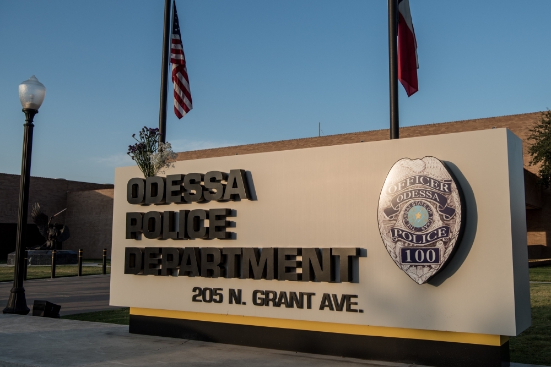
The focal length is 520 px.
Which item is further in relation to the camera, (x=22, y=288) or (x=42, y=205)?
(x=42, y=205)

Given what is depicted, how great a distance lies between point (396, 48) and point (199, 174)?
3.68 m

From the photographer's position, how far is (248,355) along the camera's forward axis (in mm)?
7074

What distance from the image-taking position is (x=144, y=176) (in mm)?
9031

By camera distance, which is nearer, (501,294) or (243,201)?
(501,294)

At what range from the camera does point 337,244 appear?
7.04 metres

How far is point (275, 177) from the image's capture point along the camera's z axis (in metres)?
7.71

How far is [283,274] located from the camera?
735 centimetres

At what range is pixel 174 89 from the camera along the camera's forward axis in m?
11.0

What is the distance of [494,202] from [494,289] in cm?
100

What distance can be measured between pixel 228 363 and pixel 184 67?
21.8 feet

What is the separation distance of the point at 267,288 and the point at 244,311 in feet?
1.72

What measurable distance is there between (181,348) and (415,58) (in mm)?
5767

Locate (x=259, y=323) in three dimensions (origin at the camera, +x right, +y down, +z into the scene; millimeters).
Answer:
(-238, 2058, 7598)

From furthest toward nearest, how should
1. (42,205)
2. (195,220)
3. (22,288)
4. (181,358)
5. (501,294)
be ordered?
(42,205)
(22,288)
(195,220)
(181,358)
(501,294)

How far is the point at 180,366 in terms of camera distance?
643 centimetres

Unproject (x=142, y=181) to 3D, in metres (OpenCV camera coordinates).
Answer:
(-2.30, -0.03, 8.97)

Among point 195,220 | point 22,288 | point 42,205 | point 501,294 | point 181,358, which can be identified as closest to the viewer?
point 501,294

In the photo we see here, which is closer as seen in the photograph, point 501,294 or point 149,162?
point 501,294

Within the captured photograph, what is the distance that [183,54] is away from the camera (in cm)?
1103

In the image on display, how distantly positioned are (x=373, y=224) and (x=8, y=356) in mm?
5252

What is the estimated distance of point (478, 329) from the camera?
19.5ft

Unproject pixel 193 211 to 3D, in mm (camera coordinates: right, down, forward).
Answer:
(-1319, 450, 8305)
